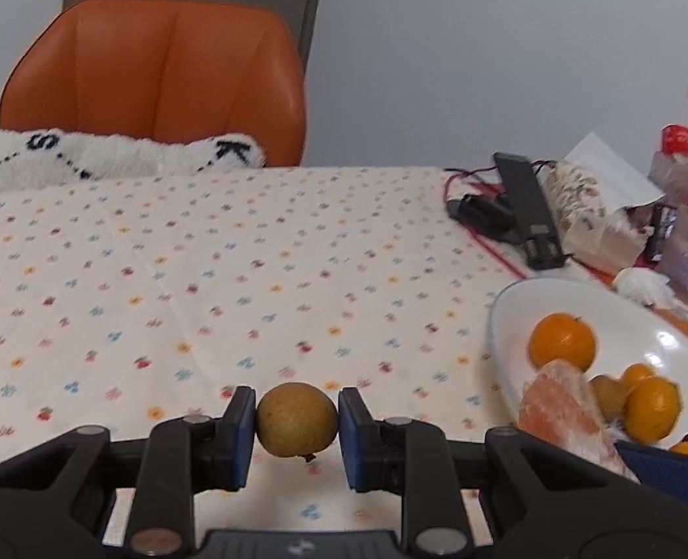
[INFO] the spot at column 469, row 80-the spot at column 502, row 337 closer to camera: spot at column 502, row 337
[INFO] the spot at column 567, row 439 z distance from camera (inches): 5.4
[INFO] lens-to-spot at column 554, row 325 distance (inches): 10.7
[INFO] Euclidean the spot at column 502, row 337–the spot at column 469, row 80 (inches): 40.7
